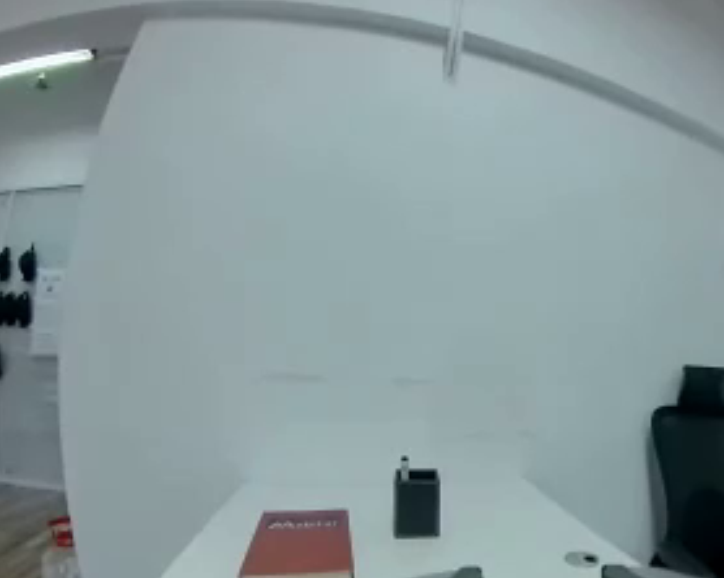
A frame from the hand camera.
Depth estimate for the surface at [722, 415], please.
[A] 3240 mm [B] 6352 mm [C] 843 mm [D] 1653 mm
C

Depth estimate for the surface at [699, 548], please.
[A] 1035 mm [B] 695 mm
B

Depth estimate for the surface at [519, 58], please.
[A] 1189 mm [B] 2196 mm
A

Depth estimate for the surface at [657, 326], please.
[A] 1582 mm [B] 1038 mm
B

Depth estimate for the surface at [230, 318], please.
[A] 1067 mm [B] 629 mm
A

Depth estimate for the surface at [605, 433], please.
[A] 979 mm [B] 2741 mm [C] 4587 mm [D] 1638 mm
A

